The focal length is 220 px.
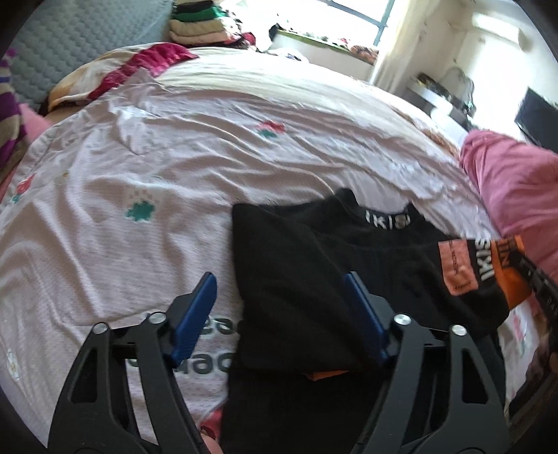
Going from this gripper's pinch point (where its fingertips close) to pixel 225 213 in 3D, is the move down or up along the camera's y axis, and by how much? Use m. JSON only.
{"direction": "up", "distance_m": 0.045}

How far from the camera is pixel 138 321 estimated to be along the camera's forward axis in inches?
5.38

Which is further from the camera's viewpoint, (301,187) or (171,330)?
(301,187)

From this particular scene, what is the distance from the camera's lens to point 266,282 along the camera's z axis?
0.547 feet

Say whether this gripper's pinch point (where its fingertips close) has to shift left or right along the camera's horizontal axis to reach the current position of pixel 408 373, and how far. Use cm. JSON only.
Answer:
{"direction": "right", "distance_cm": 3.8}

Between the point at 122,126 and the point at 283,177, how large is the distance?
301mm

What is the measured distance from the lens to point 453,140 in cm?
93.6

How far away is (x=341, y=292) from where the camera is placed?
0.577 ft

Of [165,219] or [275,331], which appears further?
[165,219]

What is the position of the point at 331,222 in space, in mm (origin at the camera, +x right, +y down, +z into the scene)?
(62, 0, 247)

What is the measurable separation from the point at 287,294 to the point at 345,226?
127 millimetres

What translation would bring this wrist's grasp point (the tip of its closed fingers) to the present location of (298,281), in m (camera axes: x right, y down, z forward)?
(0.017, 0.014, 0.042)

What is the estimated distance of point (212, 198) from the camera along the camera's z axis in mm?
233

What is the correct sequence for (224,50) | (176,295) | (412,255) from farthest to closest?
(224,50) → (412,255) → (176,295)

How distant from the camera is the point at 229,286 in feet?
0.579

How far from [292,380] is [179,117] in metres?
0.421

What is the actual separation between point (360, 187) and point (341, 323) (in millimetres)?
240

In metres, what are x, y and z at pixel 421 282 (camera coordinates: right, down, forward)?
(0.167, 0.069, 0.204)

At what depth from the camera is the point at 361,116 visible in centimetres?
59.6

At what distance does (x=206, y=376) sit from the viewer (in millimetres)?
120

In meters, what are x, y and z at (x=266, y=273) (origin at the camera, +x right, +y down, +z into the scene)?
(-0.010, 0.041, 0.172)

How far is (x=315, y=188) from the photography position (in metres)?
0.293

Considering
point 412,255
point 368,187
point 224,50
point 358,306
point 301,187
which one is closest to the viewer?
point 358,306

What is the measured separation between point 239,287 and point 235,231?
5.6 centimetres

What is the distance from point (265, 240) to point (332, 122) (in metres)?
0.390

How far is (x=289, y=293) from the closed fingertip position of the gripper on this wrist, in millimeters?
40

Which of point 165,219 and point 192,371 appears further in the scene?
point 165,219
